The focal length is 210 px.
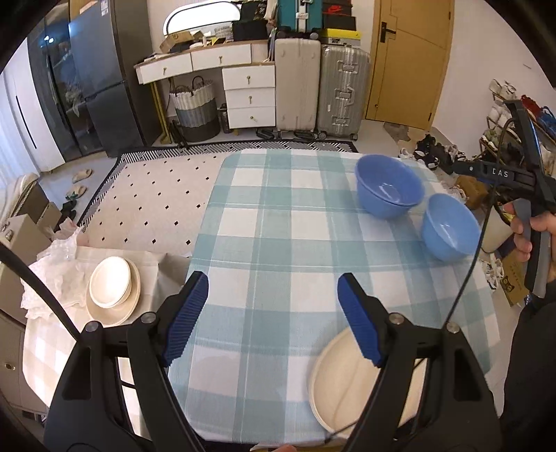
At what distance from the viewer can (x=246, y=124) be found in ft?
5.579

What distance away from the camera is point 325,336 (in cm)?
33.5

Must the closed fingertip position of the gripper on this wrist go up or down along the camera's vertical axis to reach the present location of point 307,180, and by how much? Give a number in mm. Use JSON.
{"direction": "up", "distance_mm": 148}

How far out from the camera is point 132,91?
133.8cm

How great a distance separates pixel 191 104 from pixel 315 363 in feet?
6.146

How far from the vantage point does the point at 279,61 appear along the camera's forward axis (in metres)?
1.254

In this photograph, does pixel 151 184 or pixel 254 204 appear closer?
pixel 254 204

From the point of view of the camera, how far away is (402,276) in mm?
414

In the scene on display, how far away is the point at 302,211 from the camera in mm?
532

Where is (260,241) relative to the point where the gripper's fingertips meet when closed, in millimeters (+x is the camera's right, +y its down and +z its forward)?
(-29, 15, 343)

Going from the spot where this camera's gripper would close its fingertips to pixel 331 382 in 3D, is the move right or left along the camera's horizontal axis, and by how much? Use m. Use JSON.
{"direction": "right", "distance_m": 0.097}

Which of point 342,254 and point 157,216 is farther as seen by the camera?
point 157,216

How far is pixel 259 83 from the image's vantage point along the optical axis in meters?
1.403

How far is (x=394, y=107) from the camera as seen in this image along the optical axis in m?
1.999

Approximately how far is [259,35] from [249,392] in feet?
6.282

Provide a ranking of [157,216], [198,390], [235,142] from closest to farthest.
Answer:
[198,390]
[157,216]
[235,142]

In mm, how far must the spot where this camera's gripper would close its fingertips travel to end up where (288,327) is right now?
273

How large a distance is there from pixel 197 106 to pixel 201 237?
5.044 ft

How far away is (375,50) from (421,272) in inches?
91.01

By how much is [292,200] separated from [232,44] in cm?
141.1

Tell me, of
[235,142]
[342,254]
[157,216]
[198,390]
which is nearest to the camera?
[198,390]

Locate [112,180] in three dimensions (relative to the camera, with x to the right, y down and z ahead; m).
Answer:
(-1.501, -0.356, 1.544)

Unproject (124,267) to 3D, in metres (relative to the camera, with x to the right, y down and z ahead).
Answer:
(-0.406, 0.133, 0.466)

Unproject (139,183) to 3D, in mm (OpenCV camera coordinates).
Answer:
(-1086, -287, 1463)

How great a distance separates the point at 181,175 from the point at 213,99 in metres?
0.779

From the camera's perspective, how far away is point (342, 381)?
274mm

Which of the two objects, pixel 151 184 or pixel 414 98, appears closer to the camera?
pixel 151 184
